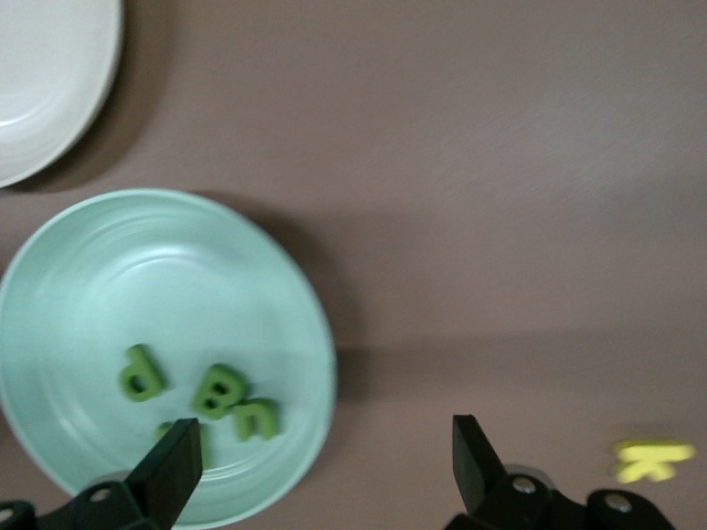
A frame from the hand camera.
**Question:** Distance the end effector must still advance to draw level with the yellow letter? (Unit: inches) Just the number.
**Answer:** 2.5

**Question:** Operator check: the yellow letter left or right of TCP?
**Answer:** right

**Question:** In the end effector frame, what up/down move lines me up with the yellow letter? (Unit: inches)
**Answer:** 2.1 down

